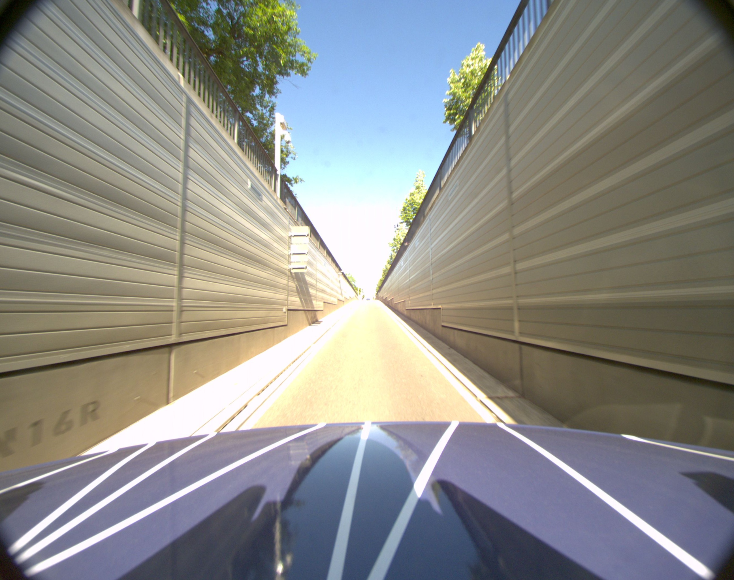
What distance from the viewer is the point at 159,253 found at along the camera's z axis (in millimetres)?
3434

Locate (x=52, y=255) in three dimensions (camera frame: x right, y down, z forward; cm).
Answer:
(-279, -33, 227)

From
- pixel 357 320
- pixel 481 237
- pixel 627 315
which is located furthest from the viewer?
pixel 357 320

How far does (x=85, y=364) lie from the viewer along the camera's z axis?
2537 millimetres

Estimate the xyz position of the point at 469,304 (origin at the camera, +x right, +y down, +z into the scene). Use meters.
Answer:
(2.09, 0.24, 5.34)

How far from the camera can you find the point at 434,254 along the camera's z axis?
8137 mm

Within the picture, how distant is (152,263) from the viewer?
3325 millimetres

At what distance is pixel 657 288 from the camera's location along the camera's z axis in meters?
1.87

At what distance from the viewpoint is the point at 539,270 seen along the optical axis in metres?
3.09

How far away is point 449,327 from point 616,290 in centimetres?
469

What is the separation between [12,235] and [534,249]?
4966 mm

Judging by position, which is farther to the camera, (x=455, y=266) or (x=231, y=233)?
(x=455, y=266)

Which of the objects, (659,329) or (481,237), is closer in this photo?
(659,329)

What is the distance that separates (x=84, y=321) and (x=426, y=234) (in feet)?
27.9

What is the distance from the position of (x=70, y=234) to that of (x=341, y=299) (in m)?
22.5

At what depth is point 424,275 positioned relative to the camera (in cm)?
968

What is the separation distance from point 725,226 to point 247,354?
673 centimetres

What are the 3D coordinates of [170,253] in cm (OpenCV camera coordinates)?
(-278, -56, 361)

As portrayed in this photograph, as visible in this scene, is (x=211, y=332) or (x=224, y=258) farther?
(x=224, y=258)

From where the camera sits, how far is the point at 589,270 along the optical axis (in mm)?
2418

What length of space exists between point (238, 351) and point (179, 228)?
2.71 metres

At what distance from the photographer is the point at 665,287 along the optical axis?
1.79 metres

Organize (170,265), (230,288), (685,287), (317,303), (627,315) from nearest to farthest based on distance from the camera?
(685,287) < (627,315) < (170,265) < (230,288) < (317,303)
